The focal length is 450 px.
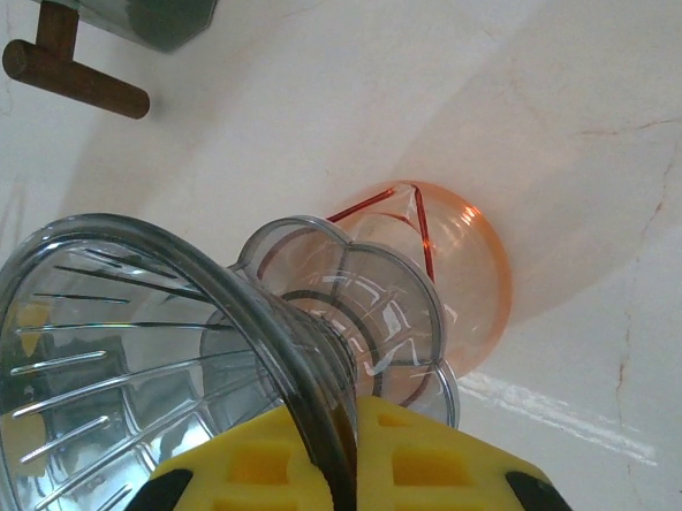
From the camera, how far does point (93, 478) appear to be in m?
0.136

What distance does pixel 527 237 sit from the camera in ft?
0.697

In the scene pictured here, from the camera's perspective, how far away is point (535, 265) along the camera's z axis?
212 millimetres

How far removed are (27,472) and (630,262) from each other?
0.235m

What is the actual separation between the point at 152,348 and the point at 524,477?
0.384 feet

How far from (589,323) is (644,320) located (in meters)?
0.022

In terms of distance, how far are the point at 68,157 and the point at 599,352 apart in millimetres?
378

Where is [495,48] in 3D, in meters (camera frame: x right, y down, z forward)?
(0.072, -0.096, 0.208)

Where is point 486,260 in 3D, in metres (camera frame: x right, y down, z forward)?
(0.071, 0.003, 0.221)

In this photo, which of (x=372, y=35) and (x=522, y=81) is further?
(x=372, y=35)

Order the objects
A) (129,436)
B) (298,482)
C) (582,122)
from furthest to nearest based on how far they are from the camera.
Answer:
(582,122) → (129,436) → (298,482)

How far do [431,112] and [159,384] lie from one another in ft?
0.567

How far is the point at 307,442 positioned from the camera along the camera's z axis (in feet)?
0.224

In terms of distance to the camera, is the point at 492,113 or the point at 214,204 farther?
the point at 214,204

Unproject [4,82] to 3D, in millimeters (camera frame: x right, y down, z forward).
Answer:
(-279, -144, 372)

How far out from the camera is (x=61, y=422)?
0.135 meters

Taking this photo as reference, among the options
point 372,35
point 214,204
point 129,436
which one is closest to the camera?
point 129,436

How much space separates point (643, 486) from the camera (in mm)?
203

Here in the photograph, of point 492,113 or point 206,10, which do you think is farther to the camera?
point 206,10

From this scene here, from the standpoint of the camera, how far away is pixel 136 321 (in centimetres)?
13.8

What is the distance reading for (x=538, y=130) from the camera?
20.5 cm

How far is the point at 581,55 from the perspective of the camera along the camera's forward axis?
19.4 centimetres

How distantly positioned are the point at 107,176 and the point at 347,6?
211 mm
